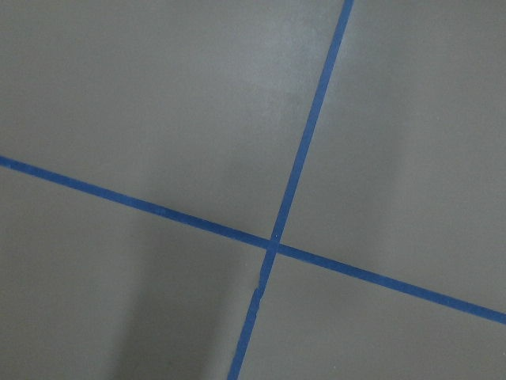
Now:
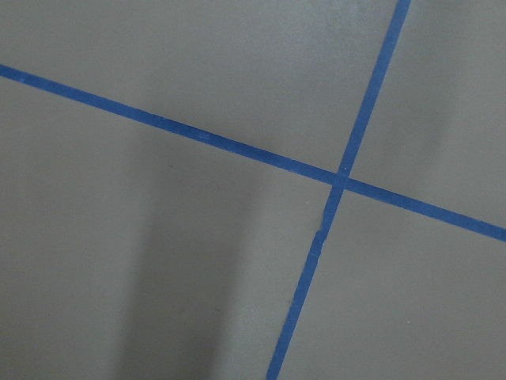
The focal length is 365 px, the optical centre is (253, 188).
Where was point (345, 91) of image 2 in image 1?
[274, 174]
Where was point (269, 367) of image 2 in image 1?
out of view
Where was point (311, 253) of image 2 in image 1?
[251, 309]
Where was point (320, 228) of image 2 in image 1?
[257, 286]
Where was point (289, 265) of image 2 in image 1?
[232, 320]
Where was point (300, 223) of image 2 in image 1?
[240, 283]
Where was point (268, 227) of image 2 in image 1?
[214, 287]
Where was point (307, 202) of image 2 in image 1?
[246, 264]
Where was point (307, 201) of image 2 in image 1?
[246, 263]
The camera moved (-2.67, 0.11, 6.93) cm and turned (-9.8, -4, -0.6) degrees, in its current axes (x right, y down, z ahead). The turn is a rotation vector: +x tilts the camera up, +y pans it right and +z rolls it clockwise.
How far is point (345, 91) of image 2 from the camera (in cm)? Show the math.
In image 1: (274, 174)
Lens distortion: small
Without the rotation = (274, 174) rotated by (9.8, 4, 0.6) degrees = (301, 110)
Parallax in x = 301 - 345 = -44 px
Pixels from centre = 301 - 253 = 48 px
Depth = (focal length * move right - pixels from centre * move ahead) / parallax = (365 * (-2.67) - 48 * 6.93) / (-44) = (-974.55 - 332.64) / (-44) = -1307.19 / (-44) = 29.7 cm
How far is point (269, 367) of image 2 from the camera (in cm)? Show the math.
In image 1: out of view, so can't triangulate
Depth: about 31.8 cm
